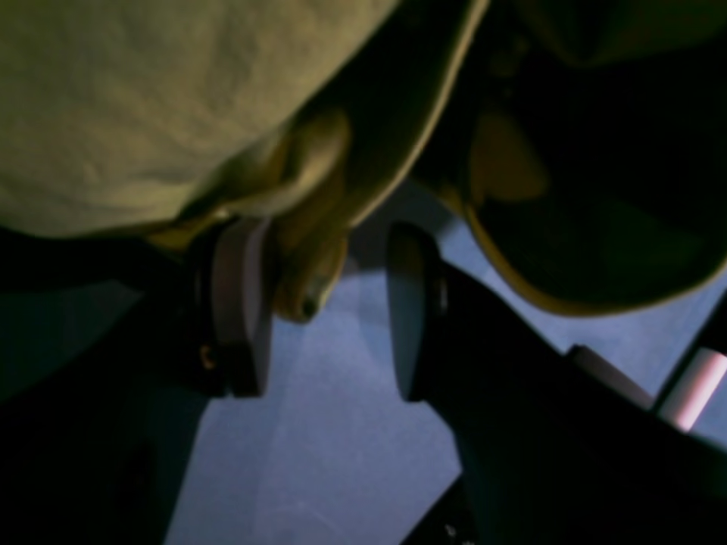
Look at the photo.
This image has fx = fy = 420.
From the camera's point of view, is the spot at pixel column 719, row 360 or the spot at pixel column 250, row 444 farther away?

The spot at pixel column 719, row 360.

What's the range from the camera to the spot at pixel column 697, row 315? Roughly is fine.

27 centimetres.

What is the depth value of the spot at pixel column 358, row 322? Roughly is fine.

17 centimetres.

